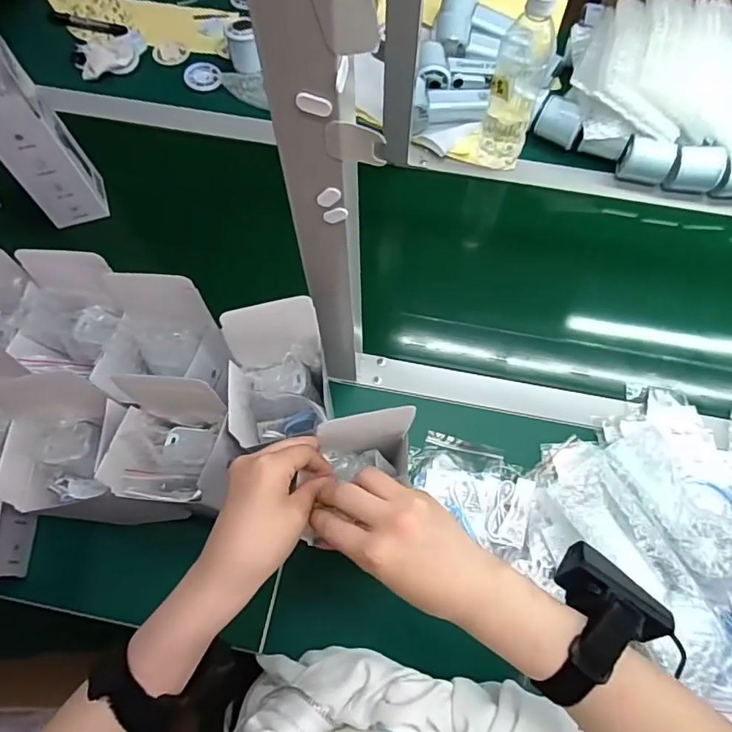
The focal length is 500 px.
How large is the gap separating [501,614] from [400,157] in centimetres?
60.7

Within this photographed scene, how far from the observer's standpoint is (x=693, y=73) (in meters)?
0.64

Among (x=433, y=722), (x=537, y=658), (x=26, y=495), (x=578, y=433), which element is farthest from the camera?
(x=578, y=433)

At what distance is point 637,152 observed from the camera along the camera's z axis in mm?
672

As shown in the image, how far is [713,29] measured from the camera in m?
0.66

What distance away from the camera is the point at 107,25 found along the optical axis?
2.728 feet

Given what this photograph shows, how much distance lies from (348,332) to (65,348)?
248mm

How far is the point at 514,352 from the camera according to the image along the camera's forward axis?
2.048 feet

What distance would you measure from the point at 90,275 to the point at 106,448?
13.7cm

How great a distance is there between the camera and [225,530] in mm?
314

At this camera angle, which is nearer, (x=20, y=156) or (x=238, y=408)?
(x=238, y=408)

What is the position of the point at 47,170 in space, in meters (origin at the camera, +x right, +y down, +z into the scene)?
(-0.383, -0.234, 0.615)

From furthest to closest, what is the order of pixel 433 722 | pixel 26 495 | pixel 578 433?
pixel 578 433, pixel 26 495, pixel 433 722

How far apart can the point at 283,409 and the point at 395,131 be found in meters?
0.43

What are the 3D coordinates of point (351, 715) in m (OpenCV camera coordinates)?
(-0.010, 0.255, 0.357)

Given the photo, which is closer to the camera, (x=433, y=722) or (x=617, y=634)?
(x=617, y=634)

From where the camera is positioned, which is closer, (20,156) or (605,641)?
(605,641)

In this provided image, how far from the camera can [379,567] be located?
0.960 ft

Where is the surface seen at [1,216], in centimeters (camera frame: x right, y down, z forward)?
(-54.0, -22.1, 75.8)

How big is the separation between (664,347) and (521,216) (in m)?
0.58

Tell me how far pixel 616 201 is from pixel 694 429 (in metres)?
0.38

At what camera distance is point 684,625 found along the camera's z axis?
0.41 m

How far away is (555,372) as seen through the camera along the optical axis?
1.984 feet
